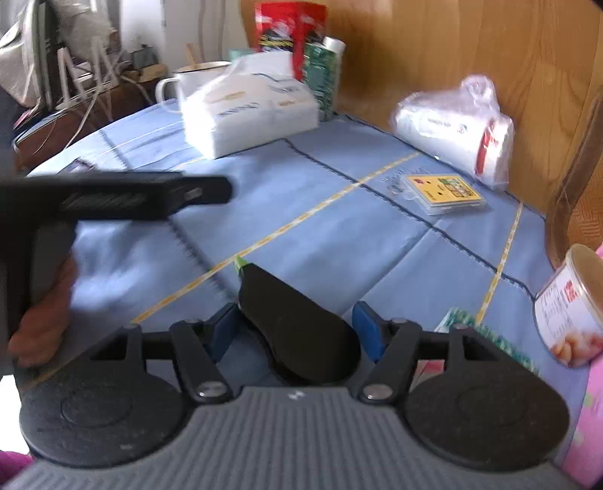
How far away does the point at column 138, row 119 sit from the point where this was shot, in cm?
Looks like 42.2 cm.

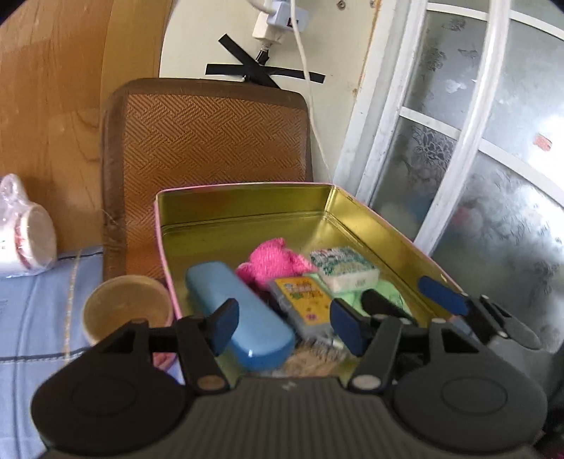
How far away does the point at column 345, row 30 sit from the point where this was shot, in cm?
Looks like 39.6 cm.

